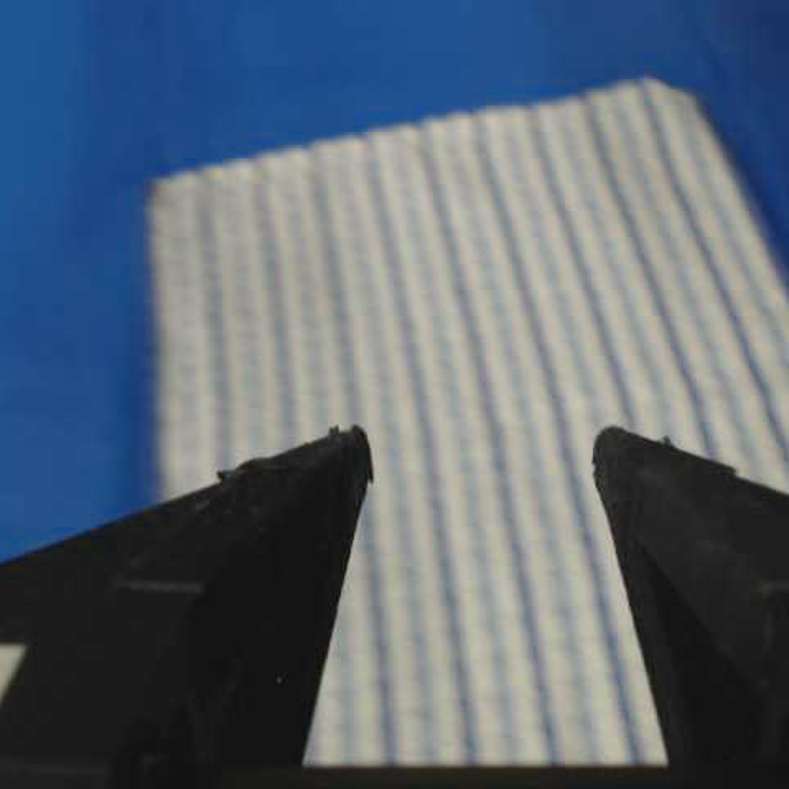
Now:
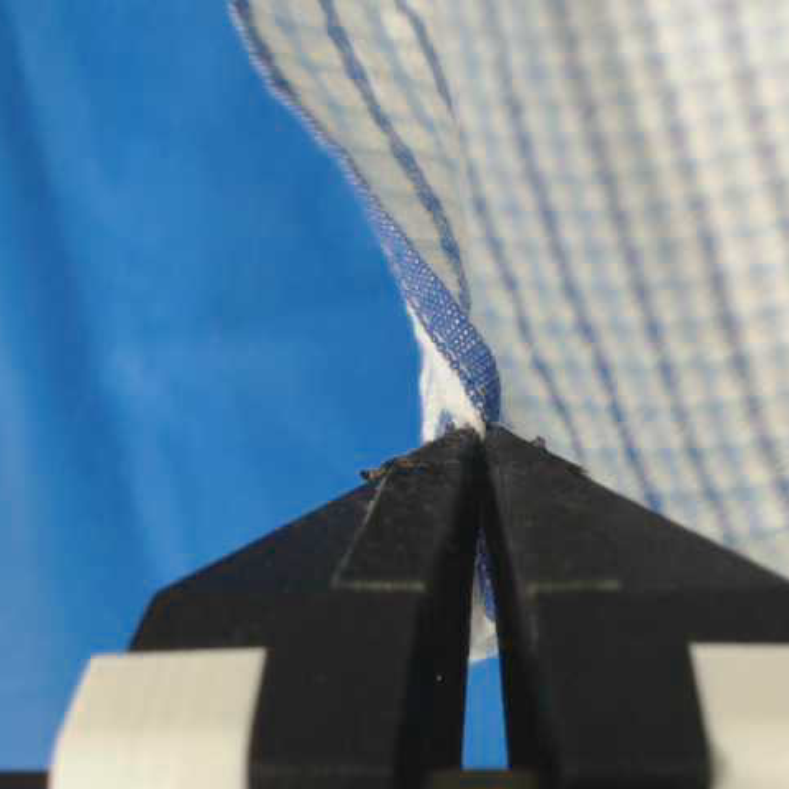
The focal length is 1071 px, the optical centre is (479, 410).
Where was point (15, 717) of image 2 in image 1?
out of view
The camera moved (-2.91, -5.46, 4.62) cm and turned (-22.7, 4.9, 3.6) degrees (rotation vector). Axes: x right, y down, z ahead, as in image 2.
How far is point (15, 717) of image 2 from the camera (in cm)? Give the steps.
Match in image 1: out of view, so can't triangulate
Depth by eye: about 31.0 cm
